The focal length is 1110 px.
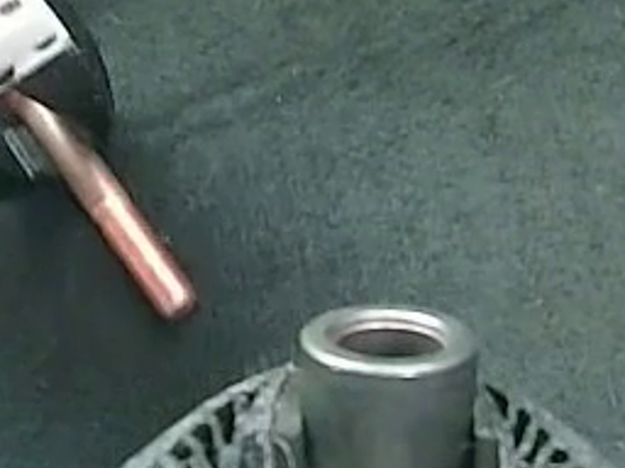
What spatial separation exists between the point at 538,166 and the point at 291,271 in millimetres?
61

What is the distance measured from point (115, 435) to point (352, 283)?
0.065 m

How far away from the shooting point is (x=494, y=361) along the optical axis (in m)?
0.236

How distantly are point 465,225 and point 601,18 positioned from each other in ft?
0.192

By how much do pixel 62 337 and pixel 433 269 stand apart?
92mm

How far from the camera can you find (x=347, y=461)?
0.395ft

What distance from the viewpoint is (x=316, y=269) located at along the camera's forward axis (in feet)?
0.837

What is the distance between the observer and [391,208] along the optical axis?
0.254 meters

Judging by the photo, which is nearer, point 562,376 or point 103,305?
point 562,376

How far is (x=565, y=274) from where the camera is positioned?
237mm

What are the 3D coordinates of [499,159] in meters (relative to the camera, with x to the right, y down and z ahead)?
(0.042, -0.017, 0.249)

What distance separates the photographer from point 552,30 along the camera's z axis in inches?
10.05

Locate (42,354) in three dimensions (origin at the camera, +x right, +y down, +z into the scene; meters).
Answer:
(-0.064, 0.029, 0.272)

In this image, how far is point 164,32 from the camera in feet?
0.945

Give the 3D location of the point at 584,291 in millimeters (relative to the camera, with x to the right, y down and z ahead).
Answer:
(58, 12, 234)

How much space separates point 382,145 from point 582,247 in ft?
0.176

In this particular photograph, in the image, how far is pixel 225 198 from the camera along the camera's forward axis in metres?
0.268

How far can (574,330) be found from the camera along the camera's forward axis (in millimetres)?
232

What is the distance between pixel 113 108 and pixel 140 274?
43 mm
